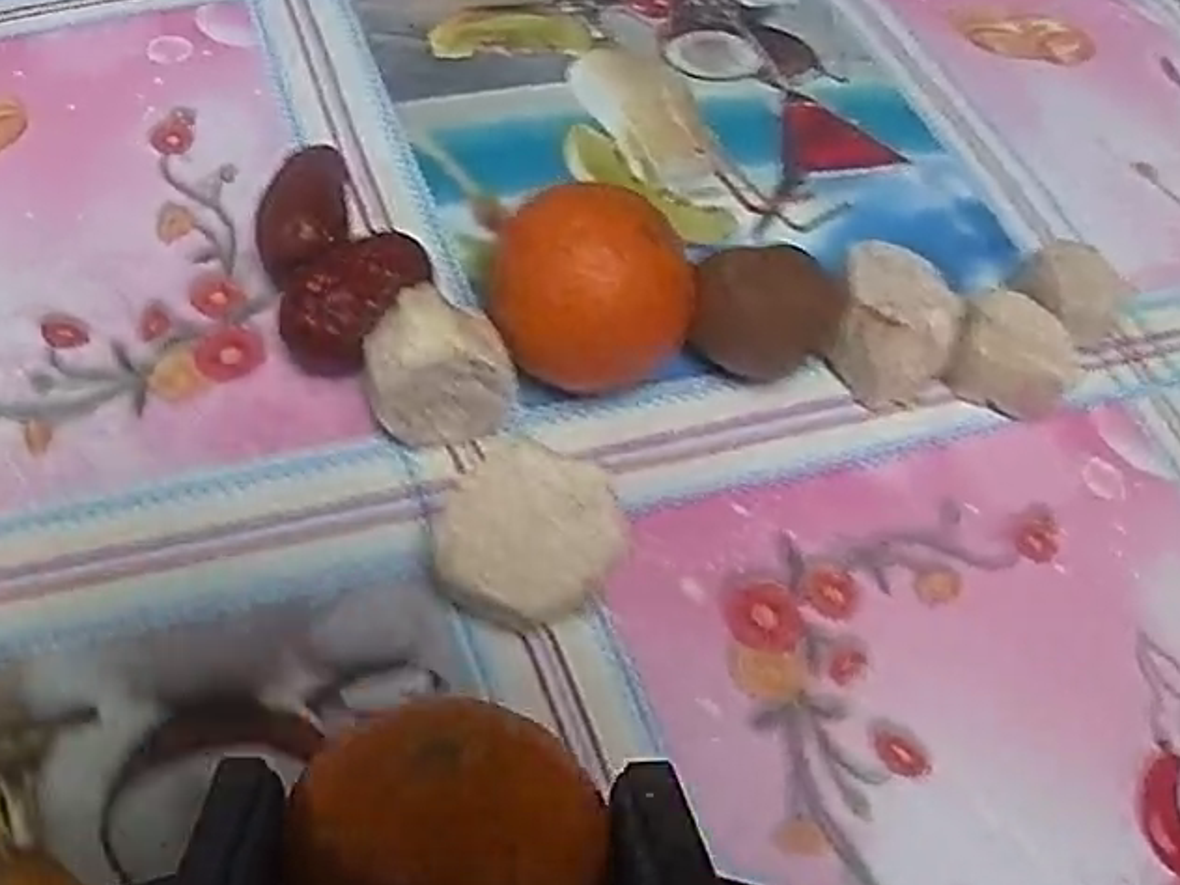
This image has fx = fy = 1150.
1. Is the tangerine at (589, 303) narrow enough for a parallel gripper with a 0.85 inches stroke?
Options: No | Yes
No
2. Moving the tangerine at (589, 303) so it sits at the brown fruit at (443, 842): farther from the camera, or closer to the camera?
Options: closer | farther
closer
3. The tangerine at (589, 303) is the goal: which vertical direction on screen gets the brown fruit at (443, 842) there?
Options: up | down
up
